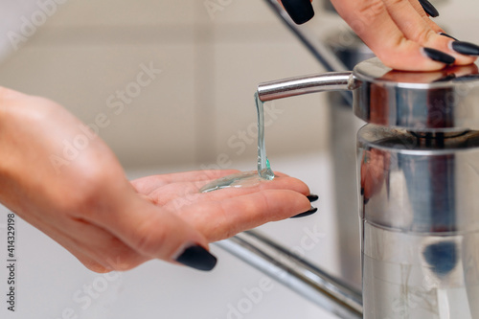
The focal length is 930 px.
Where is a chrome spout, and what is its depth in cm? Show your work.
Pixel: (307, 85)
Edge pixels: (258, 92), (357, 80)
Apparent size = √((357 − 258)² + (92 − 80)²) = 100 px
Actual size ≈ 5.0 cm
Distance = focal length × actual size ÷ apparent size = 930 × 5.0 ÷ 100 = 46.5 cm
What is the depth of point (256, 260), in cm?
56.7
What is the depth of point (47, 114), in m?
0.46
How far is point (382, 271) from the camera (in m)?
0.45
